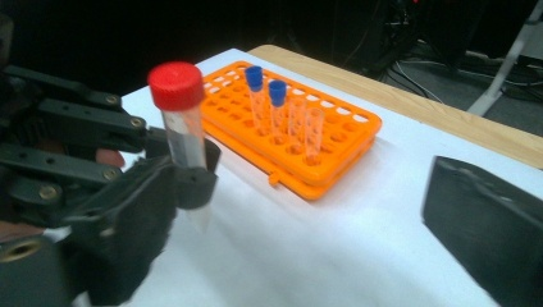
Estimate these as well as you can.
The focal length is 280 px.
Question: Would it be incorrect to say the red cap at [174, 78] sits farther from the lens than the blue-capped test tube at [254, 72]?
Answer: Yes.

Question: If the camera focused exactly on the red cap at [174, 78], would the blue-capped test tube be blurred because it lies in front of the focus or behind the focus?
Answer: Behind the focus.

